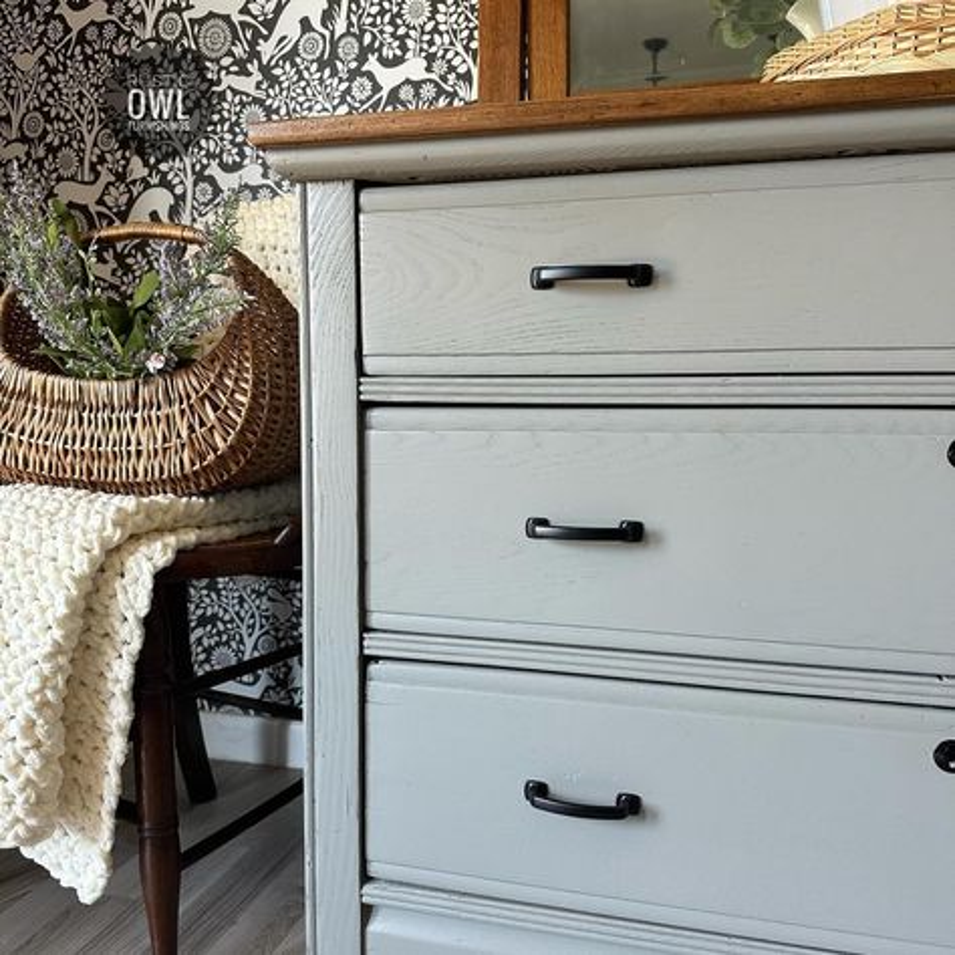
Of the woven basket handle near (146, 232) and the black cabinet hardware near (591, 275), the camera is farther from the woven basket handle.
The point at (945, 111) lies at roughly 128 cm from the camera.
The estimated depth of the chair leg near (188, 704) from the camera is 199 cm.
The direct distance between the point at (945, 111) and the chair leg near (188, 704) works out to 125 cm.
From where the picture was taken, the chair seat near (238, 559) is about 160 cm away.
